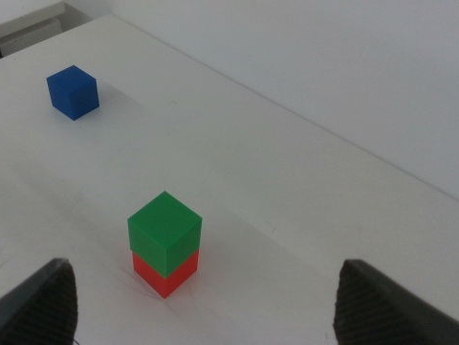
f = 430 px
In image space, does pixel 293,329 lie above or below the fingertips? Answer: Below.
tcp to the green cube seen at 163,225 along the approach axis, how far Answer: About 26.2 cm.
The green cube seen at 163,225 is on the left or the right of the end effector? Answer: Left.
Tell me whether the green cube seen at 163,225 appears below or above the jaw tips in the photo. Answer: Above.
